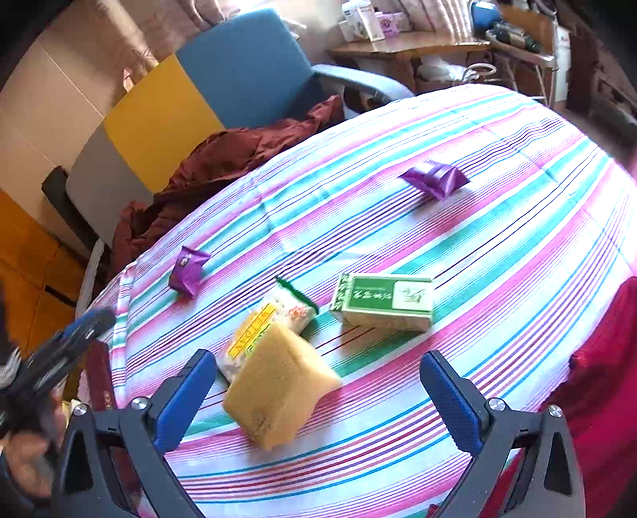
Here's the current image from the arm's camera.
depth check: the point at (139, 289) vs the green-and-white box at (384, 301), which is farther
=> The point at (139, 289).
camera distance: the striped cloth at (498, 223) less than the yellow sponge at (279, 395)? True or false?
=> False.
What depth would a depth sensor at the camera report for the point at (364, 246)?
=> Approx. 8.7 inches.
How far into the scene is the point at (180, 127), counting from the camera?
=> Approx. 24.9 inches.
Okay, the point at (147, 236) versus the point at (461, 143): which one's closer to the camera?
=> The point at (461, 143).
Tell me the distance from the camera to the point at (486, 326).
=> Approx. 5.8 inches.
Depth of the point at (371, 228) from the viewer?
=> Approx. 9.0 inches.
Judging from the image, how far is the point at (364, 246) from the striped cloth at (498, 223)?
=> Approx. 5.3 inches.
